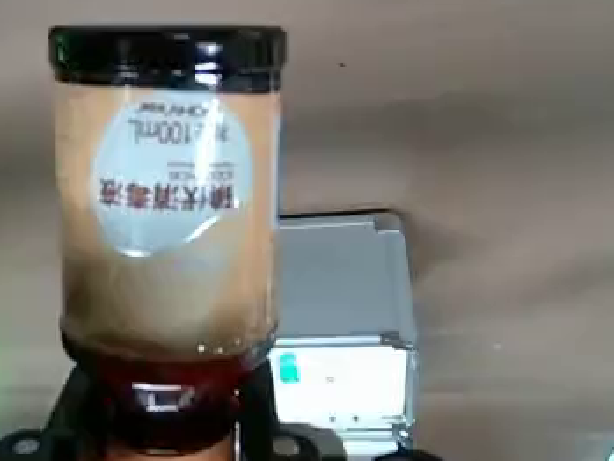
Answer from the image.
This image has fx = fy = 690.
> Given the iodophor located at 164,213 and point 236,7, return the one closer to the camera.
The iodophor located at 164,213 is nearer the lens.
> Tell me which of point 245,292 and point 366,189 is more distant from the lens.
Point 366,189 is further.
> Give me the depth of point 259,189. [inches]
Close to 5 inches.
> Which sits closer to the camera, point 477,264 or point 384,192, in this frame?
Point 384,192 is nearer the lens.
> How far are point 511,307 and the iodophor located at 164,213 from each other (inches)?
Around 24 inches.
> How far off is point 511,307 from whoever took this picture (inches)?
Somewhere near 27 inches.
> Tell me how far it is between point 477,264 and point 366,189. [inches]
Straight line: 6 inches.
